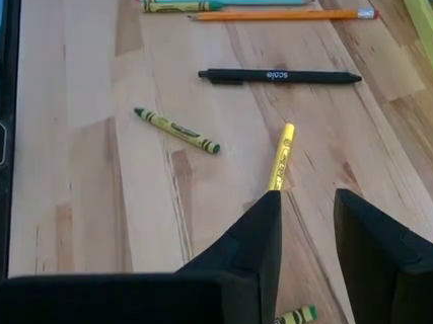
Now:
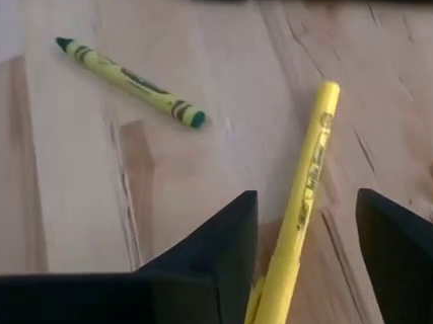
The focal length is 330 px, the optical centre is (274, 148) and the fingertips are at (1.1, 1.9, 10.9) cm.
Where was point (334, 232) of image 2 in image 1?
[293, 200]
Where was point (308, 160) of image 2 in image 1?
[278, 163]
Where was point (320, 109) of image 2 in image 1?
[284, 137]
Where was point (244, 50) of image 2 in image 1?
[243, 110]
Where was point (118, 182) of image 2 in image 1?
[170, 183]
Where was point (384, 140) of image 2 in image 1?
[319, 152]
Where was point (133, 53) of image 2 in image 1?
[180, 113]
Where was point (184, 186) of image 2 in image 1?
[209, 183]
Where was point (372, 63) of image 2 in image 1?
[312, 114]
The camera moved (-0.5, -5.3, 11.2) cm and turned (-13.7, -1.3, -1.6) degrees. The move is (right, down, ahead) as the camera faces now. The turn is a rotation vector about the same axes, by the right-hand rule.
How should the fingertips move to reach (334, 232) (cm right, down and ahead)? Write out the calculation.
Same point in image 1: (293, 200)
Lens distortion: small
Corrected for the turn = (293, 200) rotated by (13.7, 1.3, 1.6) degrees = (300, 121)
Shift in y = 121 - 232 = -111 px
Pixels from centre = 121 - 148 = -27 px
Depth = (focal length × move down - pixels from centre × move ahead) / shift = (330 × (-5.3) - (-27) × 11.2) / (-111) = (-1749 - (-302.4)) / (-111) = -1446.6 / (-111) = 13.0 cm
Right of the camera = (x - centre x) × depth / focal length = (334 - 274) × 13.0 / 330 = 2.4 cm
Down from the camera = (y - centre y) × depth / focal length = (232 - 148) × 13.0 / 330 = 3.3 cm
From the fingertips = (right, down, depth) - fingertips = (2.4, 3.3, 13.0) - (1.1, 1.9, 10.9) = (1.3, 1.4, 2.1) cm
Between the fingers? no
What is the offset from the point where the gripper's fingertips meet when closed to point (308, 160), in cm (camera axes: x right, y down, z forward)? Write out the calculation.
Same point in image 1: (278, 163)
Lens distortion: small
Corrected for the turn = (278, 163) rotated by (13.7, 1.3, 1.6) degrees = (286, 83)
Shift in y = 83 - 160 = -77 px
Pixels from centre = 83 - 148 = -65 px
Depth = (focal length × move down - pixels from centre × move ahead) / shift = (330 × (-5.3) - (-65) × 11.2) / (-77) = (-1749 - (-728)) / (-77) = -1021 / (-77) = 13.3 cm
Right of the camera = (x - centre x) × depth / focal length = (308 - 274) × 13.3 / 330 = 1.4 cm
Down from the camera = (y - centre y) × depth / focal length = (160 - 148) × 13.3 / 330 = 0.5 cm
From the fingertips = (right, down, depth) - fingertips = (1.4, 0.5, 13.3) - (1.1, 1.9, 10.9) = (0.3, -1.4, 2.4) cm
Between the fingers? no
